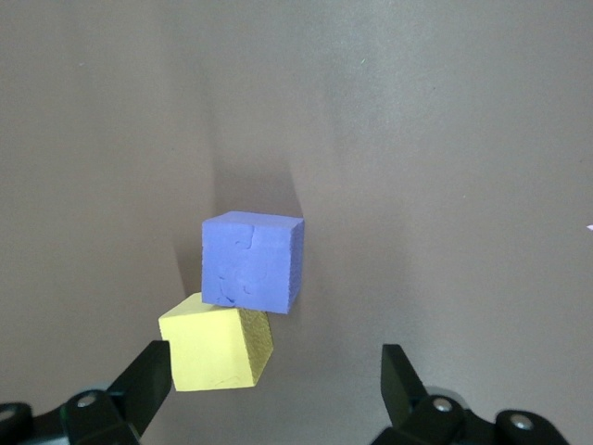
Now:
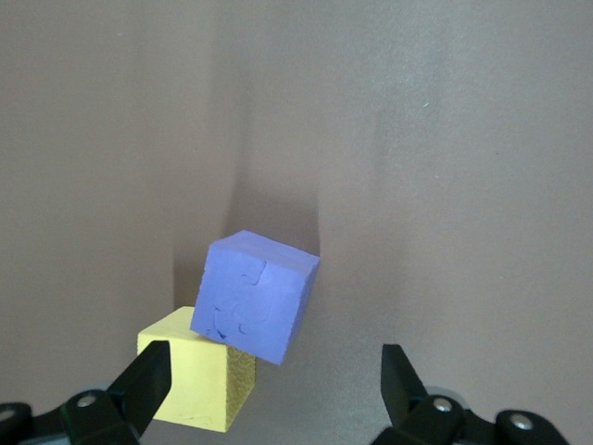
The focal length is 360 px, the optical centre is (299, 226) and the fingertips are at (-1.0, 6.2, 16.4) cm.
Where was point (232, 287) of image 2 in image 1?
[229, 256]
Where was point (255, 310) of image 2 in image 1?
[254, 271]
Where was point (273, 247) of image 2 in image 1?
[260, 217]
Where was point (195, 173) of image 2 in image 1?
[177, 171]
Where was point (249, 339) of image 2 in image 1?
[255, 297]
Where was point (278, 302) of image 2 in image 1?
[272, 258]
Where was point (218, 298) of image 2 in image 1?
[220, 268]
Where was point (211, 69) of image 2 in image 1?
[168, 75]
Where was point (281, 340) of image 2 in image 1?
[283, 291]
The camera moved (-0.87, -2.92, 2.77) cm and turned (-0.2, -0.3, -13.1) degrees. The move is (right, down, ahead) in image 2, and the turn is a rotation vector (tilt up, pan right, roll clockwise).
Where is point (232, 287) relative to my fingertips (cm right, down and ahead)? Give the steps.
Match in image 1: (229, 256)
Lens distortion: small
Corrected for the turn = (229, 256) rotated by (0.2, 0.3, 13.1) degrees = (226, 238)
Shift in y = 238 − 287 = -49 px
Pixels from centre = 238 − 226 = 12 px
Depth = (focal length × move down − pixels from centre × move ahead) ÷ shift = (360 × (-2.92) − 12 × 2.77) ÷ (-49) = (-1051.2 − 33.24) ÷ (-49) = -1084.44 ÷ (-49) = 22.1 cm
Right of the camera = (x − centre x) × depth ÷ focal length = (232 − 299) × 22.1 ÷ 360 = -4.1 cm
Down from the camera = (y − centre y) × depth ÷ focal length = (287 − 226) × 22.1 ÷ 360 = 3.7 cm
Offset = (right, down, depth) − fingertips = (-4.1, 3.7, 22.1) − (-1.0, 6.2, 16.4) = (-3.1, -2.5, 5.7) cm
If I closed now, would that point be between the fingertips? no
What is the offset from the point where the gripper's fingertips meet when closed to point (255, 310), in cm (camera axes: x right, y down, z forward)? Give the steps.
Match in image 1: (254, 271)
Lens distortion: small
Corrected for the turn = (254, 271) rotated by (0.2, 0.3, 13.1) degrees = (247, 259)
Shift in y = 259 − 310 = -51 px
Pixels from centre = 259 − 226 = 33 px
Depth = (focal length × move down − pixels from centre × move ahead) ÷ shift = (360 × (-2.92) − 33 × 2.77) ÷ (-51) = (-1051.2 − 91.41) ÷ (-51) = -1142.61 ÷ (-51) = 22.4 cm
Right of the camera = (x − centre x) × depth ÷ focal length = (255 − 299) × 22.4 ÷ 360 = -2.7 cm
Down from the camera = (y − centre y) × depth ÷ focal length = (310 − 226) × 22.4 ÷ 360 = 5.2 cm
Offset = (right, down, depth) − fingertips = (-2.7, 5.2, 22.4) − (-1.0, 6.2, 16.4) = (-1.7, -1.0, 6.0) cm
If I closed now, would that point be between the fingertips? no
